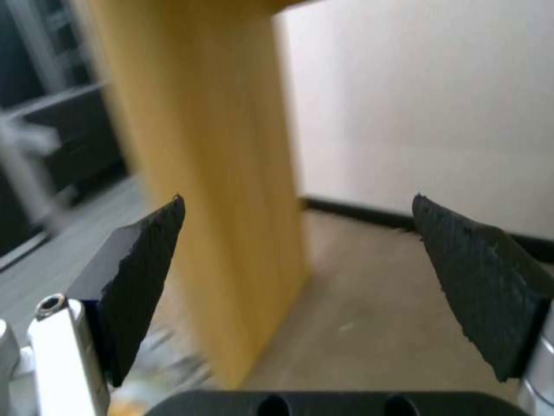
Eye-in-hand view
- nearer the camera, the surface at x=113, y=83 or the surface at x=501, y=114: the surface at x=113, y=83
- front-most of the surface at x=158, y=282, the surface at x=112, y=65: the surface at x=158, y=282
- distance the surface at x=490, y=334 to the surface at x=113, y=83: 42.1 cm
- the surface at x=490, y=334 observed depth: 8.1 cm
- the surface at x=432, y=303 depth from viewpoint: 70.9 cm
